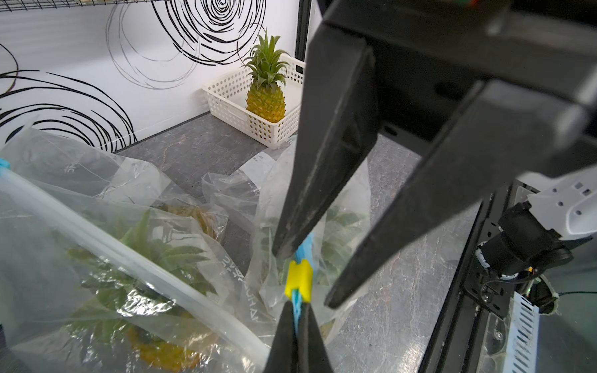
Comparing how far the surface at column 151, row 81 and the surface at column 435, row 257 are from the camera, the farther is the surface at column 151, row 81.
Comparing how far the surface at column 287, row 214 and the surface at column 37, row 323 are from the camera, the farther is the surface at column 37, row 323.
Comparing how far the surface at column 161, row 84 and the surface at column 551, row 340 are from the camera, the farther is the surface at column 161, row 84.
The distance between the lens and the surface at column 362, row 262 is 7 centimeters.
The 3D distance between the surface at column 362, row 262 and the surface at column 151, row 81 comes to 66 centimeters.
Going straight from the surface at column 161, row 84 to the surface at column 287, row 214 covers 64 centimeters.
